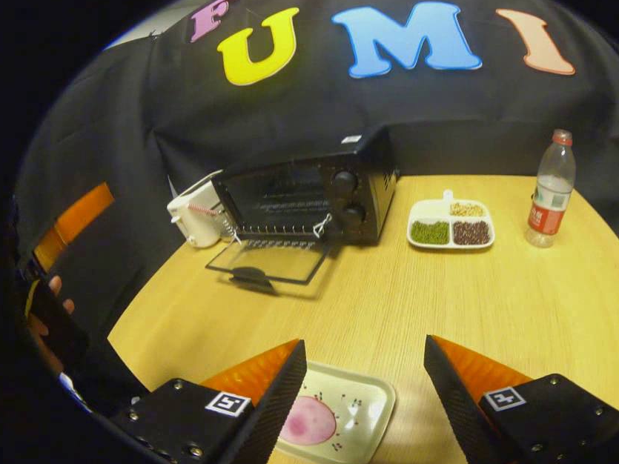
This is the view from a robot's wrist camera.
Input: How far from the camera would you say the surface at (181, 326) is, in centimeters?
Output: 36.4 centimeters.
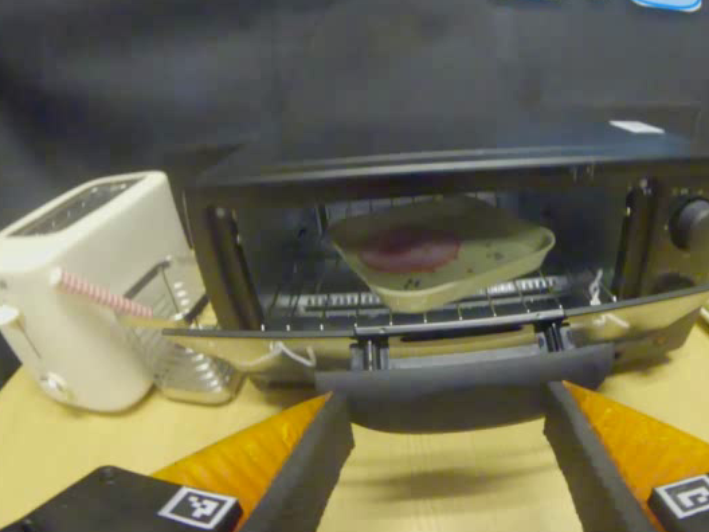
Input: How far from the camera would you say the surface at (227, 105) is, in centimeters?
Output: 51.1 centimeters.
